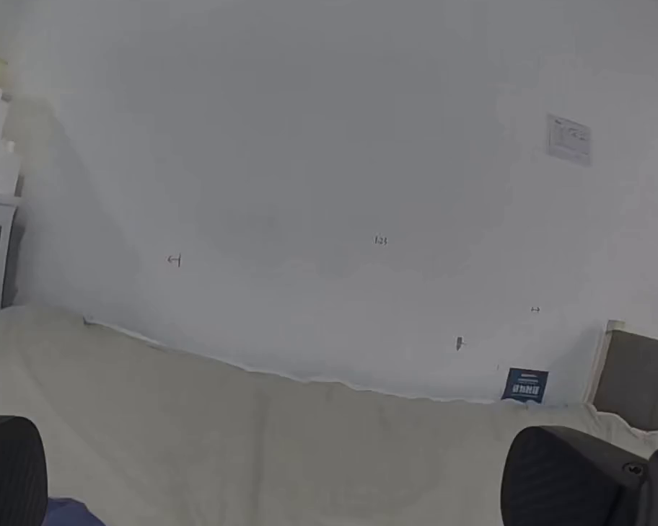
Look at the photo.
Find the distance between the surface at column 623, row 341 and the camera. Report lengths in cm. ~121.0cm
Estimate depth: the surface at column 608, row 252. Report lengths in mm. ~1378mm
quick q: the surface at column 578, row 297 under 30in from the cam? no
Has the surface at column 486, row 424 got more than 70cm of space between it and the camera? yes
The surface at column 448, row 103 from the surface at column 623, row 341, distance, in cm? ~104.9cm
